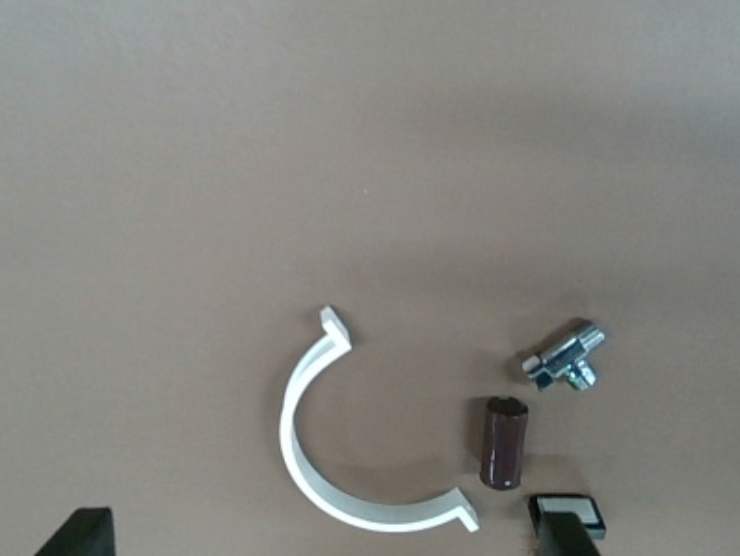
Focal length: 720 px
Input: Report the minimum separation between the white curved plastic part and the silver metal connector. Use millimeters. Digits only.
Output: 93
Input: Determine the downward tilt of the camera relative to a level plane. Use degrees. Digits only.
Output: 72
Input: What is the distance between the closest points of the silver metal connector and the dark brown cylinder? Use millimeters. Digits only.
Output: 16
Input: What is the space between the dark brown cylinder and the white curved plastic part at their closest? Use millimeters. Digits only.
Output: 21
